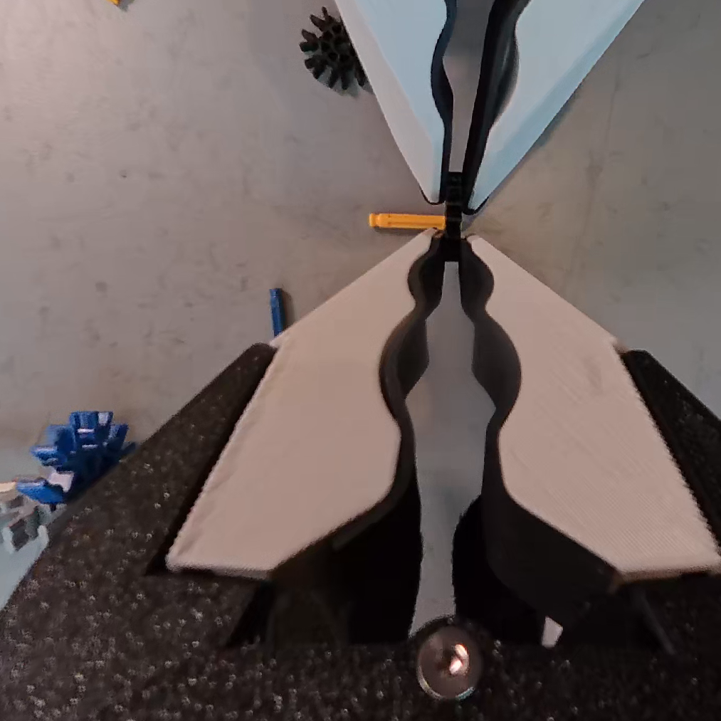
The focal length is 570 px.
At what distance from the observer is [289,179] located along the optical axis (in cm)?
16.2

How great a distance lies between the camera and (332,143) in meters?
0.159

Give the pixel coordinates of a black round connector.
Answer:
(327,54)

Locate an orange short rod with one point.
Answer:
(406, 220)

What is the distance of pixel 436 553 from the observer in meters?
0.164

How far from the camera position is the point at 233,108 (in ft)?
0.531

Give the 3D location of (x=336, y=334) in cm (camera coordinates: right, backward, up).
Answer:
(-0.3, -10.2, 0.5)

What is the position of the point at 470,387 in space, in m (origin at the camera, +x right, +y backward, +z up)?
(0.032, -0.160, -0.007)

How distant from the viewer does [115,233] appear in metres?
0.168

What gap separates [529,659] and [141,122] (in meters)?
0.164

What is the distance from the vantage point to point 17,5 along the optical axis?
0.167m

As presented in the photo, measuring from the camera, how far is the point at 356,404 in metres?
0.088

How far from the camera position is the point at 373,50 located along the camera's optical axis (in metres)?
0.110
